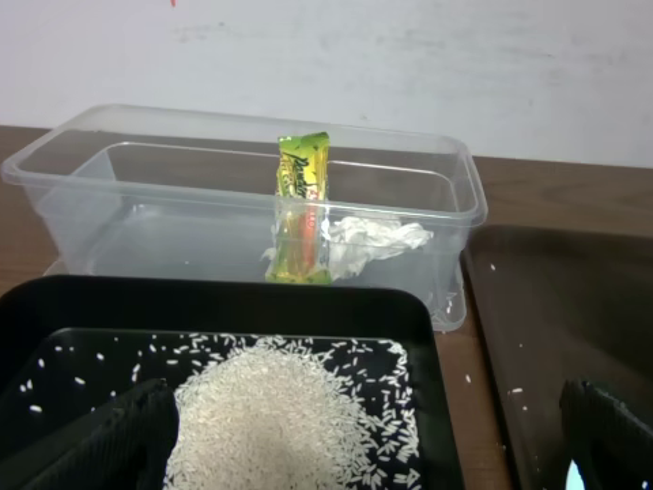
Find the depth of the spot at (91, 72).
Answer: About 57.9 cm.
Work out how far the spot at (331, 139) is from the camera's viewpoint.
Answer: About 39.0 cm.
Range to the spot at (340, 291)?
Answer: About 30.1 cm.
Quick check: how far is the spot at (340, 291) from the spot at (331, 139)?
Answer: About 15.3 cm.
Which is nearer to the camera, would you say: the spot at (374, 213) or the spot at (425, 157)?
Answer: The spot at (374, 213).
